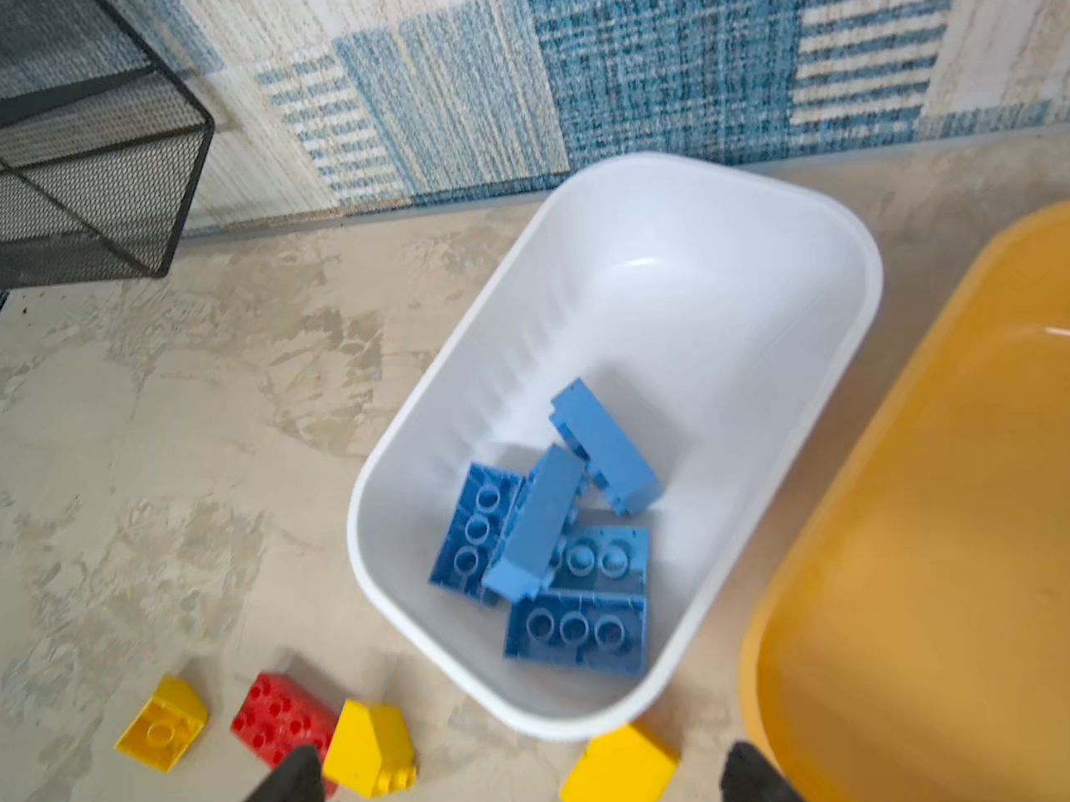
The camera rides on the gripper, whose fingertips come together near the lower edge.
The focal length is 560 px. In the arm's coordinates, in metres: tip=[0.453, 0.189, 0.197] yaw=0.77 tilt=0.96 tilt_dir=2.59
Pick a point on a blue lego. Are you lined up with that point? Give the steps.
Blue lego: at (491, 489)
Going straight down, the gripper lands at: (637, 768)
Gap right in the picture ≈ -0.065 m
Gap up in the picture ≈ 0.121 m
Picture right, in the arm's axes = (cos(yaw), sin(yaw)) = (cos(0.77), sin(0.77)) = (0.718, 0.696)
Picture up, in the arm's axes = (-sin(yaw), cos(yaw)) = (-0.696, 0.718)
Move = gap right × picture right + gap up × picture up = -0.065 × (0.718, 0.696) + 0.121 × (-0.696, 0.718) = (-0.131, 0.042) m
Goal = tip + move = (0.453, 0.189) + (-0.131, 0.042) = (0.322, 0.231) m
Length of the move = √((-0.131)² + 0.042²) = 0.138 m
Lined up (within 0.02 m)? 0.138 ≥ 0.02, so no
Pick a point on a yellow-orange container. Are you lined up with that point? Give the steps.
Yellow-orange container: at (1038, 648)
Going straight down, the gripper lands at: (637, 768)
Gap right in the picture ≈ 0.154 m
Gap up in the picture ≈ 0.038 m
Picture right, in the arm's axes = (cos(yaw), sin(yaw)) = (cos(0.77), sin(0.77)) = (0.718, 0.696)
Picture up, in the arm's axes = (-sin(yaw), cos(yaw)) = (-0.696, 0.718)
Move = gap right × picture right + gap up × picture up = 0.154 × (0.718, 0.696) + 0.038 × (-0.696, 0.718) = (0.084, 0.134) m
Goal = tip + move = (0.453, 0.189) + (0.084, 0.134) = (0.537, 0.323) m
Length of the move = √(0.084² + 0.134²) = 0.158 m
Lined up (within 0.02 m)? 0.158 ≥ 0.02, so no
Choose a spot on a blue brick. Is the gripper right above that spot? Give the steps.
Blue brick: at (562, 631)
Going straight down, the gripper lands at: (637, 768)
Gap right in the picture ≈ -0.029 m
Gap up in the picture ≈ 0.050 m
Picture right, in the arm's axes = (cos(yaw), sin(yaw)) = (cos(0.77), sin(0.77)) = (0.718, 0.696)
Picture up, in the arm's axes = (-sin(yaw), cos(yaw)) = (-0.696, 0.718)
Move = gap right × picture right + gap up × picture up = -0.029 × (0.718, 0.696) + 0.050 × (-0.696, 0.718) = (-0.056, 0.016) m
Goal = tip + move = (0.453, 0.189) + (-0.056, 0.016) = (0.397, 0.205) m
Length of the move = √((-0.056)² + 0.016²) = 0.058 m
Lined up (within 0.02 m)? 0.058 ≥ 0.02, so no
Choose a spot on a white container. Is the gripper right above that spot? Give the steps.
White container: at (684, 282)
Going straight down, the gripper lands at: (637, 768)
Gap right in the picture ≈ 0.045 m
Gap up in the picture ≈ 0.229 m
Picture right, in the arm's axes = (cos(yaw), sin(yaw)) = (cos(0.77), sin(0.77)) = (0.718, 0.696)
Picture up, in the arm's axes = (-sin(yaw), cos(yaw)) = (-0.696, 0.718)
Move = gap right × picture right + gap up × picture up = 0.045 × (0.718, 0.696) + 0.229 × (-0.696, 0.718) = (-0.127, 0.196) m
Goal = tip + move = (0.453, 0.189) + (-0.127, 0.196) = (0.326, 0.385) m
Length of the move = √((-0.127)² + 0.196²) = 0.234 m
Lined up (within 0.02 m)? 0.234 ≥ 0.02, so no
